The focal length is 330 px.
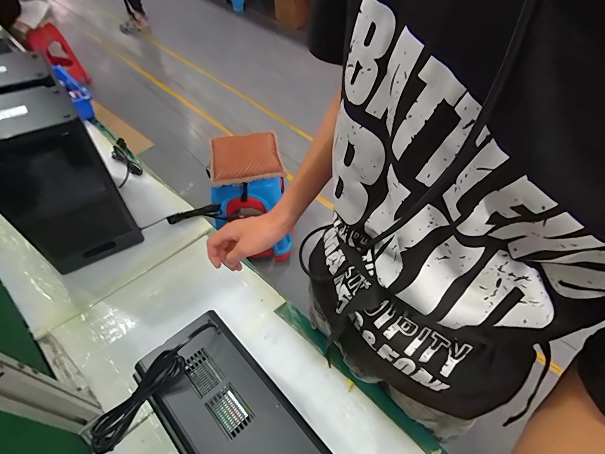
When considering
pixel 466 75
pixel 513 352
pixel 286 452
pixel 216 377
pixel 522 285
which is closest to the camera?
pixel 466 75

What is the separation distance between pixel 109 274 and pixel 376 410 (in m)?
0.672

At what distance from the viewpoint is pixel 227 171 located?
1318 millimetres

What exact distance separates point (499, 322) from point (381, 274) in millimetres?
111

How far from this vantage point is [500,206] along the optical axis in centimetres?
21.3

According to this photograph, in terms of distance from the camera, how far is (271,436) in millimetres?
426

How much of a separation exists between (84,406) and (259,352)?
30.2 cm

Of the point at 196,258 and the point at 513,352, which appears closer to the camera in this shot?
the point at 513,352

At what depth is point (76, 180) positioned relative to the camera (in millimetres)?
654

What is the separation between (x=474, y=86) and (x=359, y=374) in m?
0.466

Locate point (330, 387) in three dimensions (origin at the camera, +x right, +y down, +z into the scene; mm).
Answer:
(56, 316, 643)

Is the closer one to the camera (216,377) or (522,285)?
(522,285)

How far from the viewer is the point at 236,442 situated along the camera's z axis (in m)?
0.416

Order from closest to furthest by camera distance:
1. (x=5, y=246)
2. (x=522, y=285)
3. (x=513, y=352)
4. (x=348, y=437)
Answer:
(x=522, y=285) < (x=513, y=352) < (x=348, y=437) < (x=5, y=246)

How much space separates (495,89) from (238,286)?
26.79 inches

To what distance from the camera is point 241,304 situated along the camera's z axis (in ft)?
2.420

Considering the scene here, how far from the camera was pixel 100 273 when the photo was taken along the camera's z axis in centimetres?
79.6

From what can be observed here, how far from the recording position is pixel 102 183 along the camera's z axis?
681 millimetres

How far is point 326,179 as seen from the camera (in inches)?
20.20

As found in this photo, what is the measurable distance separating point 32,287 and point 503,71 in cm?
94.6

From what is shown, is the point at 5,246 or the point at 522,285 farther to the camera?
the point at 5,246

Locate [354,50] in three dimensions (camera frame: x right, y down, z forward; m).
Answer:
(0.039, -0.133, 0.249)

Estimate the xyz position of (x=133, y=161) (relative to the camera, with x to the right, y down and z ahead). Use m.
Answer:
(-0.518, -0.201, 1.024)
